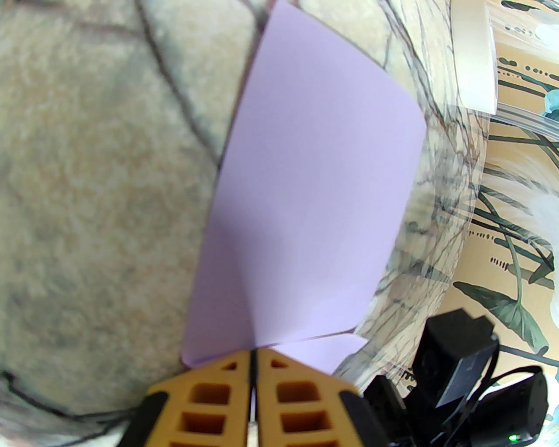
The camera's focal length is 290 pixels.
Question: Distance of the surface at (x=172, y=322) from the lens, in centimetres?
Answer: 6.7 cm

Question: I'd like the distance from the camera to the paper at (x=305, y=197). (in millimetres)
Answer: 82 mm

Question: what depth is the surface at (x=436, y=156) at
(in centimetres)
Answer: 16.7 cm

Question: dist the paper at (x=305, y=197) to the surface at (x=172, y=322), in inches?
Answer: 1.9 in

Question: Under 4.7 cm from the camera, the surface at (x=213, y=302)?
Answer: no

